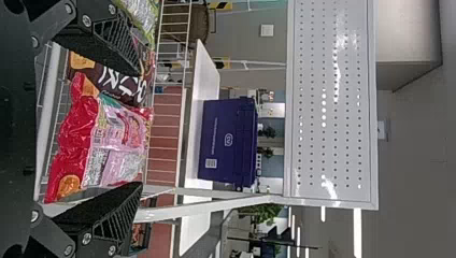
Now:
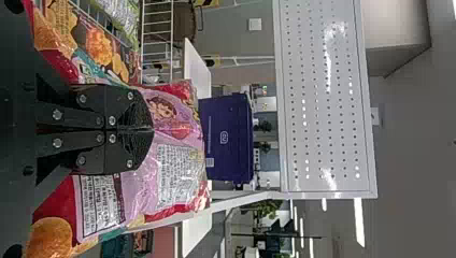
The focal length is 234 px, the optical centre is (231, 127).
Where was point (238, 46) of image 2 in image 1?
[248, 51]
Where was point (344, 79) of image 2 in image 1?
[353, 90]
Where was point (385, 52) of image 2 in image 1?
[395, 66]
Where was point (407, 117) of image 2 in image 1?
[413, 133]
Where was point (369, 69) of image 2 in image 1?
[378, 82]
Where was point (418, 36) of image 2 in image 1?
[430, 53]
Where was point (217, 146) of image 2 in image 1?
[221, 148]
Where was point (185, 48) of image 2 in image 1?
[197, 50]
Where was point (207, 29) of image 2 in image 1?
[219, 32]
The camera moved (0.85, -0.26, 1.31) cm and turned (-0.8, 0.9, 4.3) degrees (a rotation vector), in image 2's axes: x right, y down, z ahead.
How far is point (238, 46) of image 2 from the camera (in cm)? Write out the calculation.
Match in image 1: (248, 51)
Lens distortion: small
Corrected for the turn = (248, 51) rotated by (0.8, -0.9, -4.3) degrees = (238, 47)
Shift in y = 47 - 46 = 1 px, too small to triangulate
Depth ~ 231.2 cm
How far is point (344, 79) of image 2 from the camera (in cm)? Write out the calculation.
Match in image 1: (353, 90)
Lens distortion: small
Corrected for the turn = (353, 90) rotated by (0.8, -0.9, -4.3) degrees = (345, 78)
Shift in x = 345 - 344 = 1 px, too small to triangulate
Depth ~ 49.9 cm
